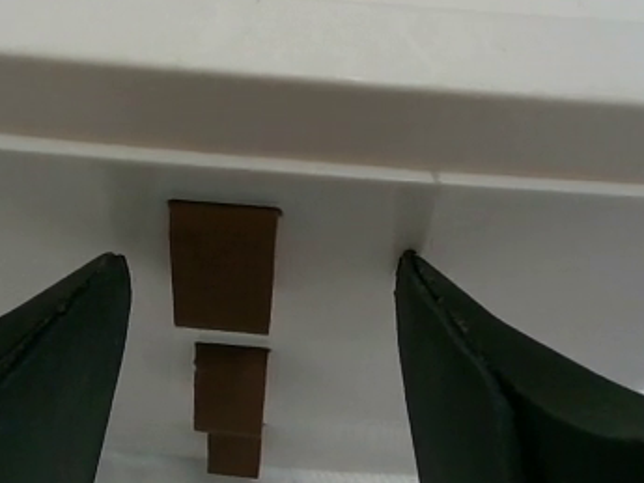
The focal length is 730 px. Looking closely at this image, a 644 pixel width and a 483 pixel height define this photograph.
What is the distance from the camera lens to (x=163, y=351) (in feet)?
0.654

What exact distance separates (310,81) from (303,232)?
0.133ft

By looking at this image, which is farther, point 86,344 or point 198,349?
point 198,349

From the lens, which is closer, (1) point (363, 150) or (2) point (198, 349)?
(1) point (363, 150)

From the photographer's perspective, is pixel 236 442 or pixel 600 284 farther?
pixel 236 442

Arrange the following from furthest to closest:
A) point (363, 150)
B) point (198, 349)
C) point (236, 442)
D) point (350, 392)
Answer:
point (236, 442)
point (350, 392)
point (198, 349)
point (363, 150)

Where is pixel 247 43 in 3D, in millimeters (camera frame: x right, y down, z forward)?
(-11, -29, 105)

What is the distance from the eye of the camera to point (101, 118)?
11.1 centimetres

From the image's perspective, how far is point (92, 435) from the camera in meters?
0.124

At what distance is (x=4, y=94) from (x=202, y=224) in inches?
1.62

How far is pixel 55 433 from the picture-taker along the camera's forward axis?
0.103 meters

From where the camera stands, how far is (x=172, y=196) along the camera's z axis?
12.9 cm

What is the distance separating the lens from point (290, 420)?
0.835 feet

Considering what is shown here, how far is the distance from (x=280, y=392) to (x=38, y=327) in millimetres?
131

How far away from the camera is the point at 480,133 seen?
0.371 feet

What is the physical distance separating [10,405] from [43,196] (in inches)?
2.16

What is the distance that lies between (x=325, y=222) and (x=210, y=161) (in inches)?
1.06

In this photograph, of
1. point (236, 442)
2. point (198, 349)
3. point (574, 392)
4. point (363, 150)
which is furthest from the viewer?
point (236, 442)

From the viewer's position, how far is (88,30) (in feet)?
0.337

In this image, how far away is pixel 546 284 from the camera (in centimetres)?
15.6

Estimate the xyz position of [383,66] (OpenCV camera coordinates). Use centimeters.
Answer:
(0.9, -2.6, 10.6)

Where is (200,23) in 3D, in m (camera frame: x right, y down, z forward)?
(-0.018, -0.032, 0.106)

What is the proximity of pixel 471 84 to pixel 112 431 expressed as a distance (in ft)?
0.745
